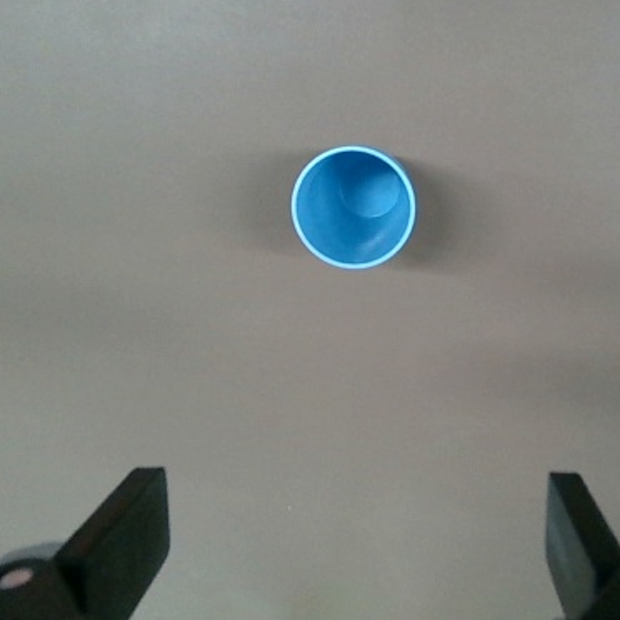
lateral and vertical fingertip move to the cup near <355, 199> (centimeters)	left: 3, then up: 6
fingers to the cup near <355, 199> forward along the tool axis (centimeters)	35
